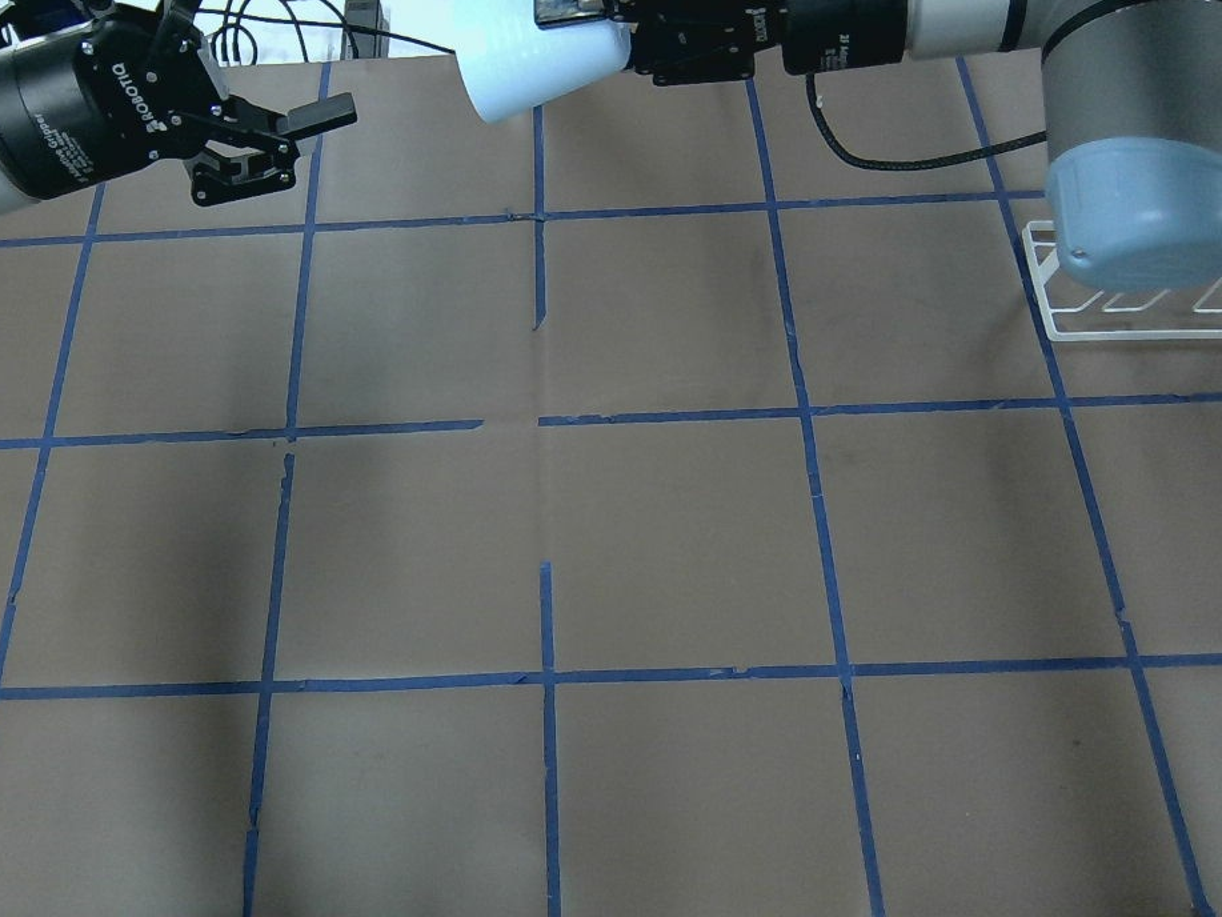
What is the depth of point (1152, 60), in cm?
37.6
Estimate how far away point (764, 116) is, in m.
1.020
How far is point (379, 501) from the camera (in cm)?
86.2
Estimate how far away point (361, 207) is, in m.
0.998
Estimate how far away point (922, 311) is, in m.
0.908
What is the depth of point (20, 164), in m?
0.473
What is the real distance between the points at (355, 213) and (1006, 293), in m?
0.664
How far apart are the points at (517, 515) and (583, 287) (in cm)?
25.1
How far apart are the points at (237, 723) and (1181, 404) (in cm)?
89.5
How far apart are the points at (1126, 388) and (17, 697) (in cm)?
103.5
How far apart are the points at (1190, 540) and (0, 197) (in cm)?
92.9
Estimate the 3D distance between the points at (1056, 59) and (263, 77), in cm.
90.2
